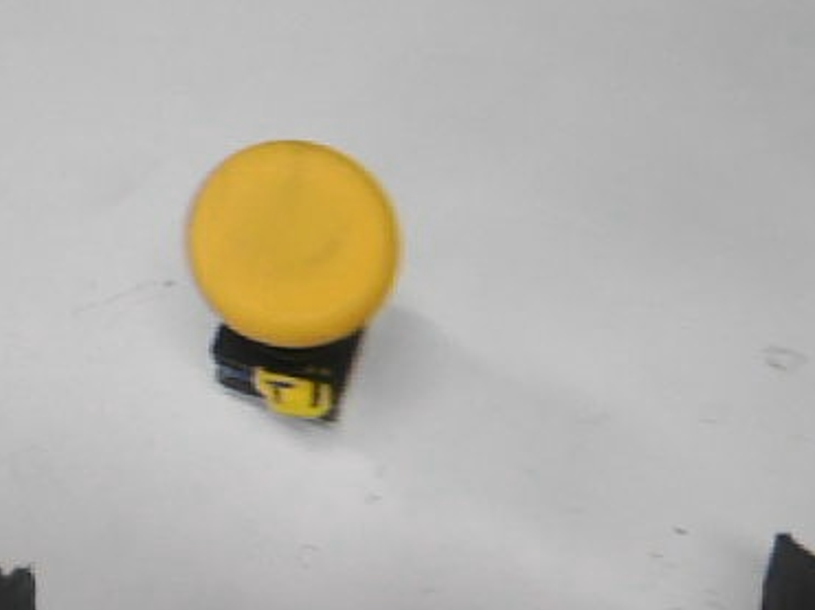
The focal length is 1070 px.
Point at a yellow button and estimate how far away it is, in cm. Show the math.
Pixel: (295, 235)
Endpoints: (190, 244), (398, 244)
Apparent size = 398 − 190 = 208 px
Actual size ≈ 3.7 cm
Depth = focal length × actual size ÷ apparent size = 1070 × 3.7 ÷ 208 = 19.0 cm
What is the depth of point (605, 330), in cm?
26.4
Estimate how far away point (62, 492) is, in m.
0.244
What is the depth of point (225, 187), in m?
0.191
